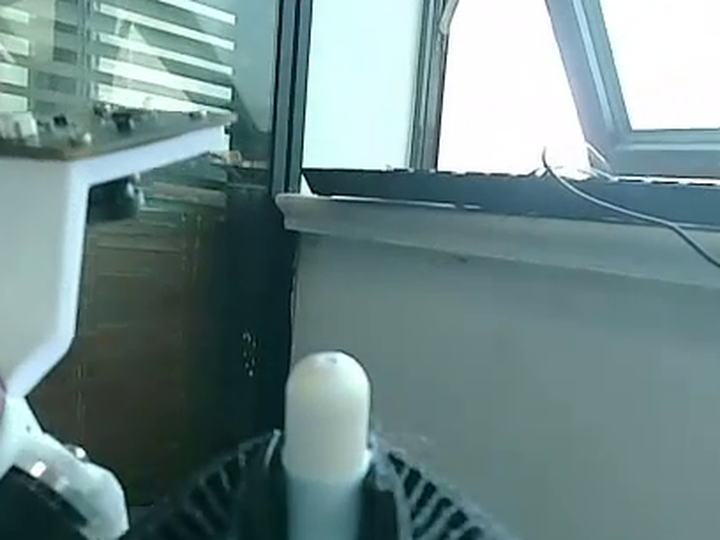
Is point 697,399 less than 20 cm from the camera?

No

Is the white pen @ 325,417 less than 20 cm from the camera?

Yes

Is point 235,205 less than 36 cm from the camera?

No

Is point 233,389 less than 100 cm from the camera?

Yes

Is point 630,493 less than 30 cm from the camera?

No

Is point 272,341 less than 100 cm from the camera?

Yes

